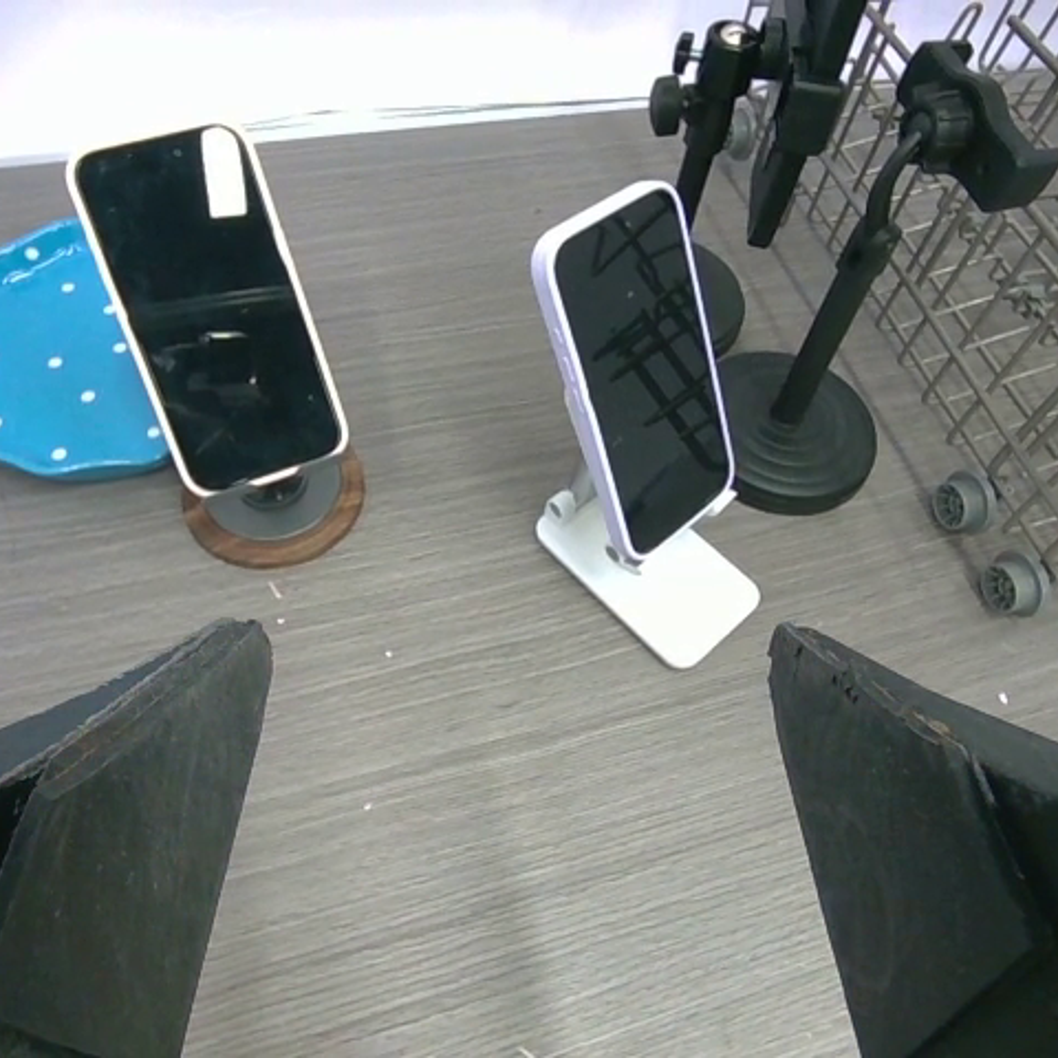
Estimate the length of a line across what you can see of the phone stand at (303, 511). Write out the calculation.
Real size ≈ 8.5 cm
Edges: (196, 540), (363, 496)
Apparent size = √((363 − 196)² + (540 − 496)²) = 173 px
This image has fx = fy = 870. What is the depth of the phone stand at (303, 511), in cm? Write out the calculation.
Distance = focal length × real size / apparent size = 870 × 8.5 / 173 = 42.7 cm
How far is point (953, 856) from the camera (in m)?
0.086
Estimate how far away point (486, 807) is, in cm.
37.9
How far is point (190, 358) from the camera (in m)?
0.364
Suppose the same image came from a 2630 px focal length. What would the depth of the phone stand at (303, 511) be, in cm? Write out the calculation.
Distance = focal length × real size / apparent size = 2630 × 8.5 / 173 = 129.2 cm
